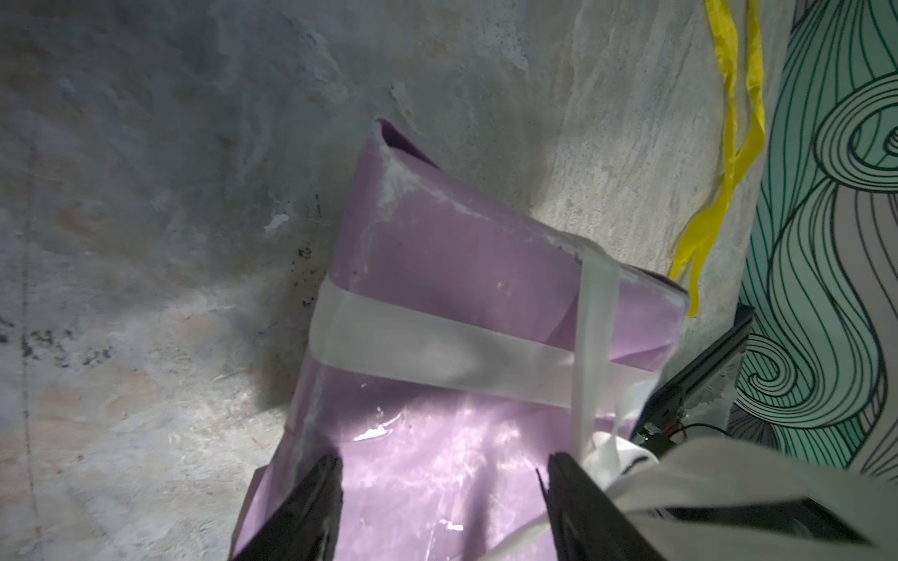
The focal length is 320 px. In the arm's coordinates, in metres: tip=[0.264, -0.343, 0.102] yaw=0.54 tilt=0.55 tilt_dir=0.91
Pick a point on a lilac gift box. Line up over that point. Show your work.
Lilac gift box: at (444, 452)
Going straight down, the gripper lands at: (425, 437)
Gap right in the image: about 0.007 m
Gap up in the image: about -0.009 m
Image right, in the arm's axes = (cos(yaw), sin(yaw)) = (cos(0.54), sin(0.54)) = (0.858, 0.514)
Image up, in the arm's axes = (-sin(yaw), cos(yaw)) = (-0.514, 0.858)
Move = gap right * image right + gap up * image up = 0.007 * (0.858, 0.514) + (-0.009) * (-0.514, 0.858) = (0.011, -0.004) m
Goal = tip + move = (0.264, -0.343) + (0.011, -0.004) = (0.275, -0.347) m
Length of the move = sqrt(0.011^2 + (-0.004)^2) = 0.012 m
Lined up before moving (within 0.02 m)? 0.012 < 0.02, so yes
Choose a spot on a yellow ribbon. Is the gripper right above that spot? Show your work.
Yellow ribbon: at (703, 228)
Going straight down, the gripper lands at: (425, 437)
Gap right in the image: about 0.365 m
Gap up in the image: about 0.038 m
Image right, in the arm's axes = (cos(yaw), sin(yaw)) = (cos(0.54), sin(0.54)) = (0.858, 0.514)
Image up, in the arm's axes = (-sin(yaw), cos(yaw)) = (-0.514, 0.858)
Move = gap right * image right + gap up * image up = 0.365 * (0.858, 0.514) + 0.038 * (-0.514, 0.858) = (0.294, 0.220) m
Goal = tip + move = (0.264, -0.343) + (0.294, 0.220) = (0.558, -0.123) m
Length of the move = sqrt(0.294^2 + 0.220^2) = 0.367 m
Lined up (within 0.02 m)? 0.367 >= 0.02, so no
